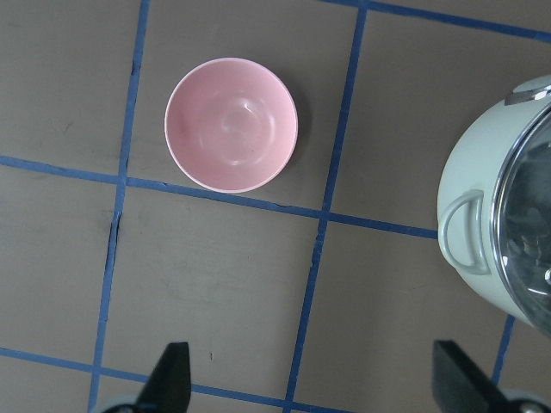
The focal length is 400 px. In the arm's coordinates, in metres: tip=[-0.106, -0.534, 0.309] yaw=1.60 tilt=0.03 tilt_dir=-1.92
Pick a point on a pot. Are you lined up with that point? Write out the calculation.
Pot: at (494, 191)
Spot straight below the gripper: (296, 232)
Gap right in the picture ≈ 0.159 m
Gap up in the picture ≈ 0.054 m
Picture right, in the arm's axes = (cos(yaw), sin(yaw)) = (cos(1.60), sin(1.60)) = (-0.029, 1.000)
Picture up, in the arm's axes = (-sin(yaw), cos(yaw)) = (-1.000, -0.029)
Move = gap right * picture right + gap up * picture up = 0.159 * (-0.029, 1.000) + 0.054 * (-1.000, -0.029) = (-0.059, 0.157) m
Target = tip + move = (-0.106, -0.534) + (-0.059, 0.157) = (-0.165, -0.377) m
Length of the move = sqrt((-0.059)^2 + 0.157^2) = 0.168 m
Lined up (within 0.02 m)? 0.168 >= 0.02, so no
